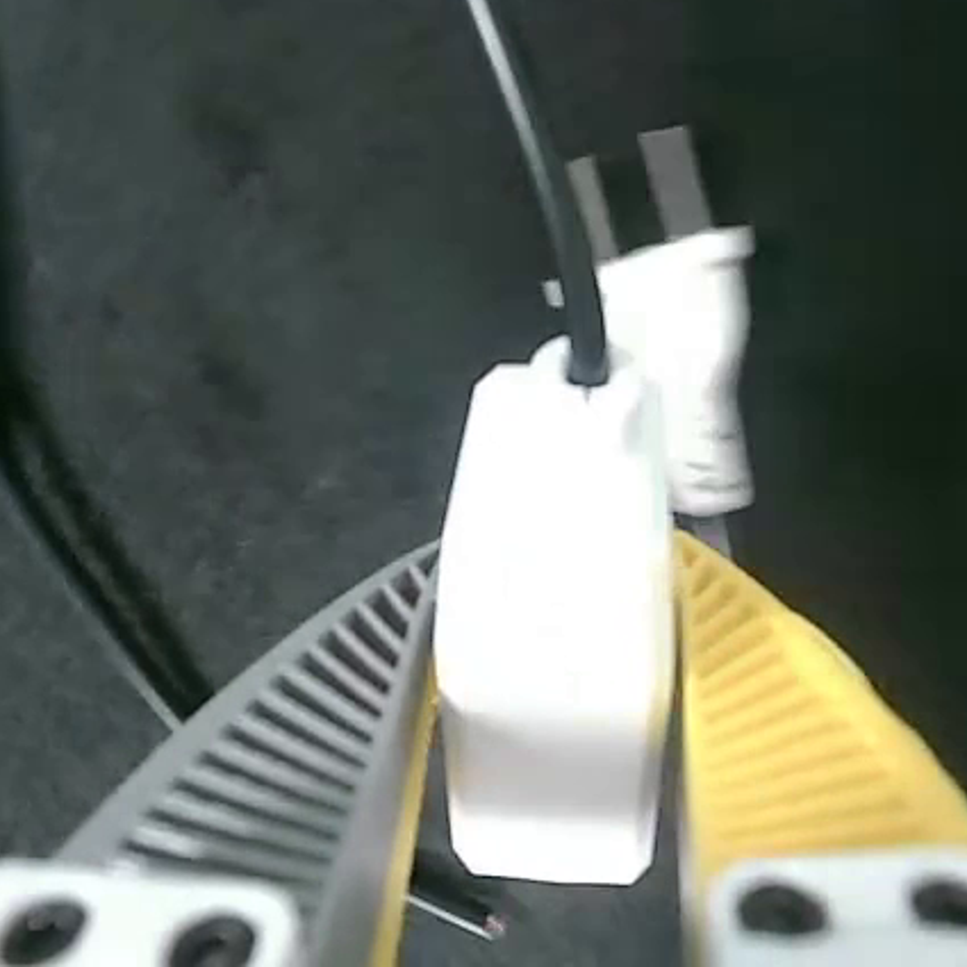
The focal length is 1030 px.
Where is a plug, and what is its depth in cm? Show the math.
Pixel: (556, 590)
Edges: (437, 612), (672, 612)
Span in pixels = 672 - 437 = 235 px
Actual span ≈ 2.4 cm
Depth = focal length · actual span / span in pixels = 1030 · 2.4 / 235 = 10.5 cm
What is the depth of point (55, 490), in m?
0.162
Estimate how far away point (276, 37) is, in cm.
14.8
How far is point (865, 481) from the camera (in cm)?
15.1
